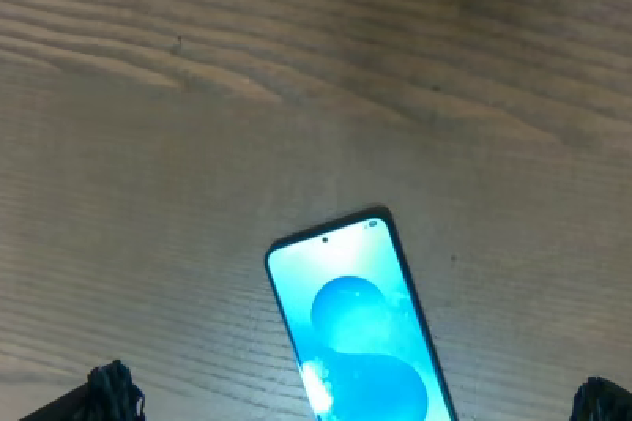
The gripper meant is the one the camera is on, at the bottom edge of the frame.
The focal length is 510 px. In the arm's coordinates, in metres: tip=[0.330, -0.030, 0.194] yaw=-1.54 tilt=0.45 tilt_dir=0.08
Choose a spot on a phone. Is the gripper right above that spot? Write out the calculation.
Phone: at (344, 290)
Going straight down, the gripper lands at: (359, 283)
Offset right in the image ≈ -0.009 m
Offset up in the image ≈ -0.004 m
Image right, in the arm's axes = (cos(yaw), sin(yaw)) = (cos(-1.54), sin(-1.54)) = (0.031, -1.000)
Image up, in the arm's axes = (-sin(yaw), cos(yaw)) = (1.000, 0.031)
Move = offset right * image right + offset up * image up = -0.009 * (0.031, -1.000) + (-0.004) * (1.000, 0.031) = (-0.004, 0.009) m
New position = tip + move = (0.330, -0.030) + (-0.004, 0.009) = (0.326, -0.021) m
Length of the move = sqrt((-0.004)^2 + 0.009^2) = 0.010 m
Lined up (within 0.02 m)? 0.010 < 0.02, so yes
